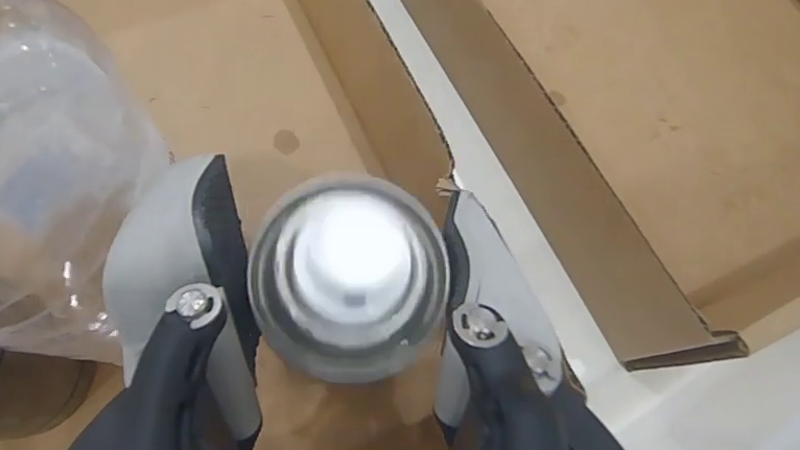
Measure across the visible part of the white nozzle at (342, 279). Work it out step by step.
Real span ≈ 4.0 cm
Opposite edges: (246, 279), (447, 279)
Span in the image = 447 − 246 = 201 px
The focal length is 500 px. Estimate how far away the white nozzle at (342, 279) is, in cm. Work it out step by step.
Distance = focal length × real span / span in the image = 500 × 4.0 / 201 = 10.0 cm
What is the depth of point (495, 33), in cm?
17.3
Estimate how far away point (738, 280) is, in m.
0.202
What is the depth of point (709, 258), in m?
0.206
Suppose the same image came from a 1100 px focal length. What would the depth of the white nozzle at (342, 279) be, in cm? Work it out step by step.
Distance = focal length × real span / span in the image = 1100 × 4.0 / 201 = 21.9 cm
